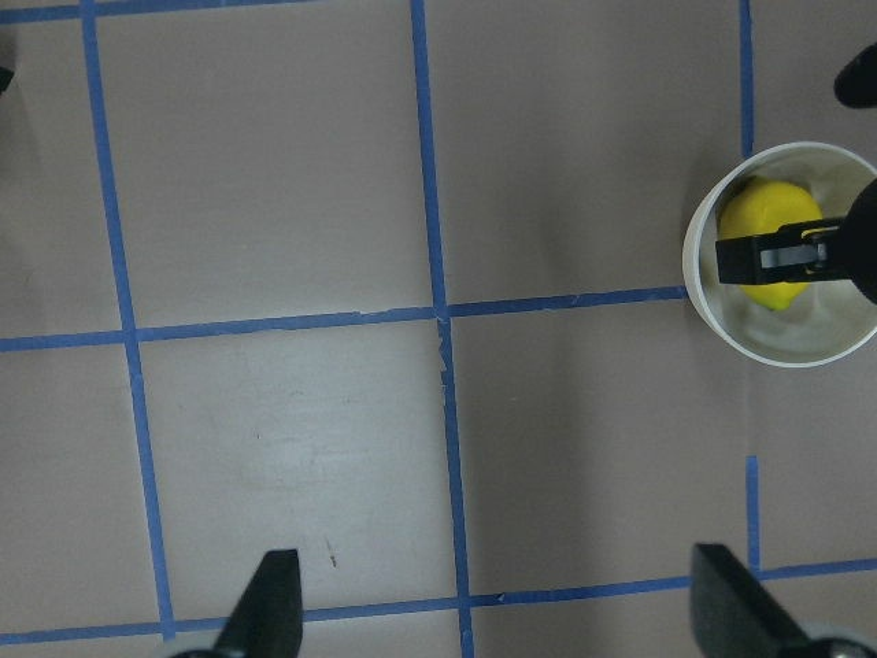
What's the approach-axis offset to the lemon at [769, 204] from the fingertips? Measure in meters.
about 0.293 m
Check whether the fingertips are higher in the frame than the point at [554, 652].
yes
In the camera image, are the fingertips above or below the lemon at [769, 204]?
below
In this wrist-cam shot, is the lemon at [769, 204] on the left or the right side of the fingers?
right
